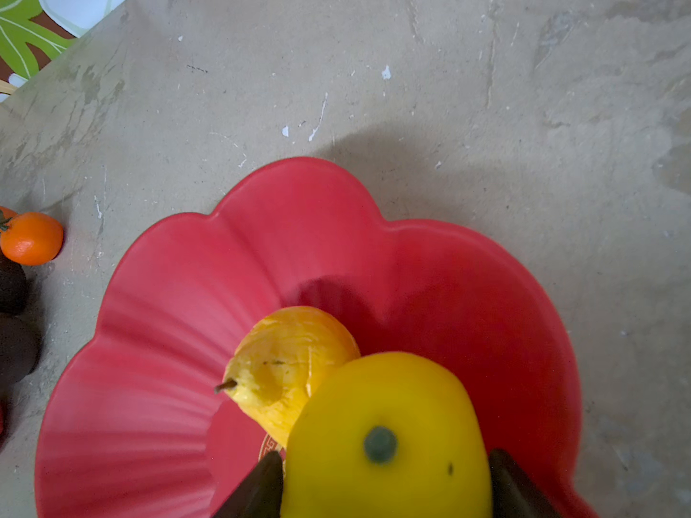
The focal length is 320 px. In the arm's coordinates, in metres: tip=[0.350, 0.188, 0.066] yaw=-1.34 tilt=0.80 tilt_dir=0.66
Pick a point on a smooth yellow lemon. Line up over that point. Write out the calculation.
Smooth yellow lemon: at (387, 482)
Going straight down, the gripper lands at: (378, 470)
Gap right in the picture ≈ 0.011 m
Gap up in the picture ≈ 0.004 m
Picture right, in the arm's axes = (cos(yaw), sin(yaw)) = (cos(-1.34), sin(-1.34)) = (0.229, -0.973)
Picture up, in the arm's axes = (-sin(yaw), cos(yaw)) = (0.973, 0.229)
Move = gap right × picture right + gap up × picture up = 0.011 × (0.229, -0.973) + 0.004 × (0.973, 0.229) = (0.006, -0.010) m
Target = tip + move = (0.350, 0.188) + (0.006, -0.010) = (0.356, 0.178) m
Distance to move = √(0.006² + (-0.010)²) = 0.012 m
Lined up already (within 0.02 m)? 0.012 < 0.02, so yes
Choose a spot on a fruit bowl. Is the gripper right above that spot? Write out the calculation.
Fruit bowl: at (148, 446)
Going straight down, the gripper lands at: (378, 470)
Gap right in the picture ≈ -0.152 m
Gap up in the picture ≈ -0.010 m (measured in the arm's xy plane; from this camera angle, the point appears above the landing spot)
Picture right, in the arm's axes = (cos(yaw), sin(yaw)) = (cos(-1.34), sin(-1.34)) = (0.229, -0.973)
Picture up, in the arm's axes = (-sin(yaw), cos(yaw)) = (0.973, 0.229)
Move = gap right × picture right + gap up × picture up = -0.152 × (0.229, -0.973) + (-0.010) × (0.973, 0.229) = (-0.045, 0.146) m
Target = tip + move = (0.350, 0.188) + (-0.045, 0.146) = (0.305, 0.334) m
Distance to move = √((-0.045)² + 0.146²) = 0.153 m
Lined up (within 0.02 m)? 0.153 ≥ 0.02, so no
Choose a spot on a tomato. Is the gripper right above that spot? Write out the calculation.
Tomato: at (33, 238)
Going straight down, the gripper lands at: (378, 470)
Gap right in the picture ≈ -0.322 m
Gap up in the picture ≈ 0.128 m
Picture right, in the arm's axes = (cos(yaw), sin(yaw)) = (cos(-1.34), sin(-1.34)) = (0.229, -0.973)
Picture up, in the arm's axes = (-sin(yaw), cos(yaw)) = (0.973, 0.229)
Move = gap right × picture right + gap up × picture up = -0.322 × (0.229, -0.973) + 0.128 × (0.973, 0.229) = (0.051, 0.343) m
Target = tip + move = (0.350, 0.188) + (0.051, 0.343) = (0.401, 0.531) m
Distance to move = √(0.051² + 0.343²) = 0.347 m
Lined up (within 0.02 m)? 0.347 ≥ 0.02, so no
